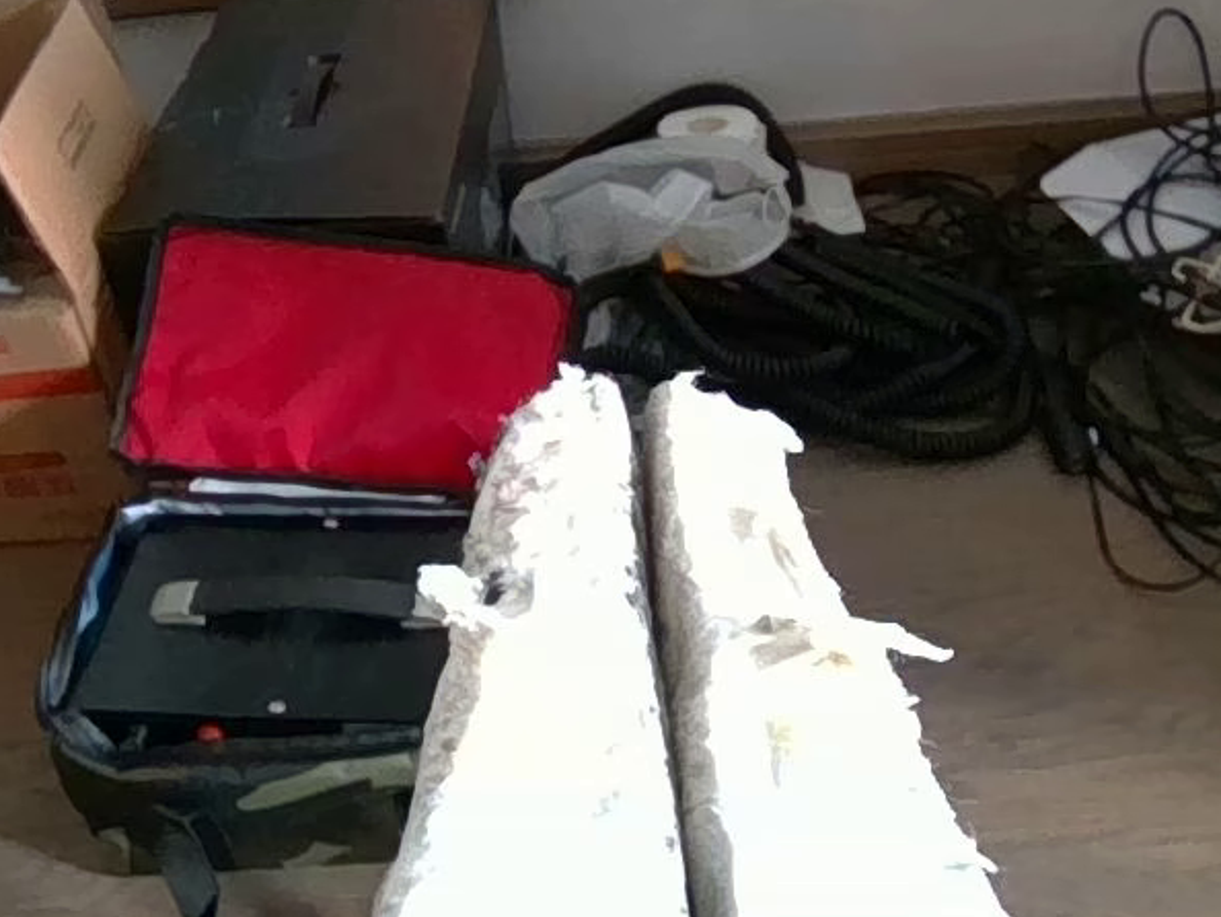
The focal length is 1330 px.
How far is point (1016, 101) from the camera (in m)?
1.287
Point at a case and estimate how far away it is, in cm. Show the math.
Position in the image: (344, 358)
Endpoints: (211, 863), (375, 243)
Apparent span = sqrt((375 - 211)^2 + (863 - 243)^2) = 641 px
True span: about 41.8 cm
Distance = focal length * true span / apparent span = 1330 * 41.8 / 641 = 86.7 cm
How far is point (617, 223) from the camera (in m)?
1.111
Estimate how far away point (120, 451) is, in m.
0.913
